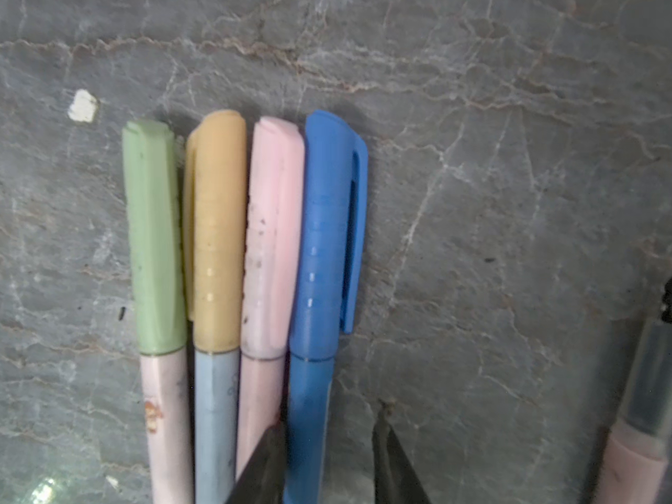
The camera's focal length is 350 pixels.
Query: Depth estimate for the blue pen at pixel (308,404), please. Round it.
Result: I'd say 9 centimetres.
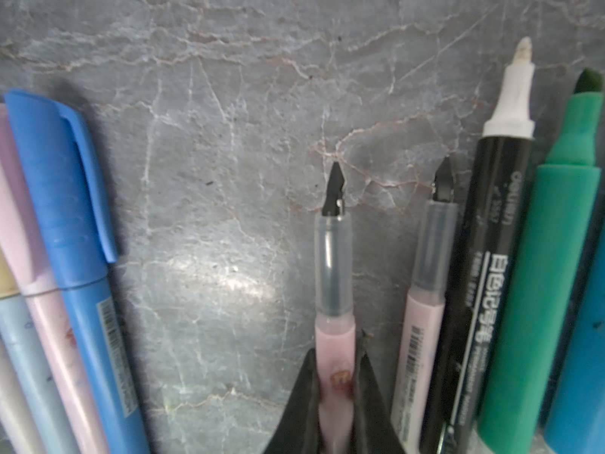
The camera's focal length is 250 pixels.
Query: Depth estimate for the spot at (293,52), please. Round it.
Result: I'd say 8 centimetres.
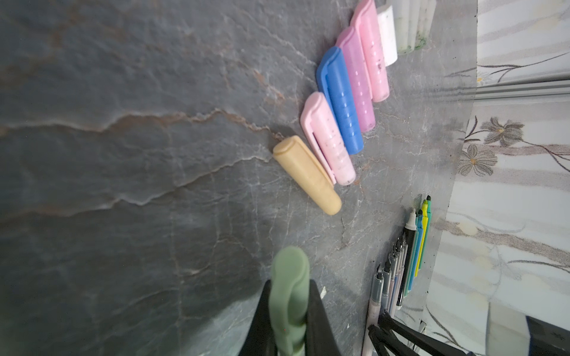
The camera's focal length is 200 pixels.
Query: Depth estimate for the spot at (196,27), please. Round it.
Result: I'd say 6 centimetres.
